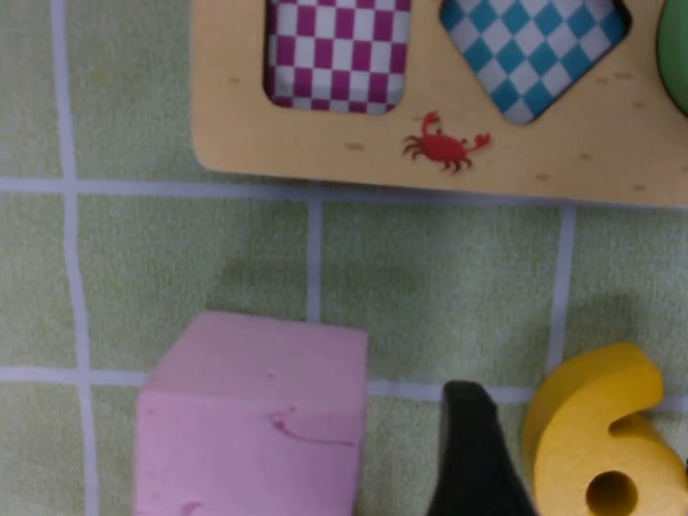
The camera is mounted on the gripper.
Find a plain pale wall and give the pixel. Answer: not visible
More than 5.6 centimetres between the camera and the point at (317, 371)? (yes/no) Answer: yes
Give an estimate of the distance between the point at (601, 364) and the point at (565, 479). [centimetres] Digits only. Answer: 2.3
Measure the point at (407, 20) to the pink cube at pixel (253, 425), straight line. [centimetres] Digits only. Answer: 7.2
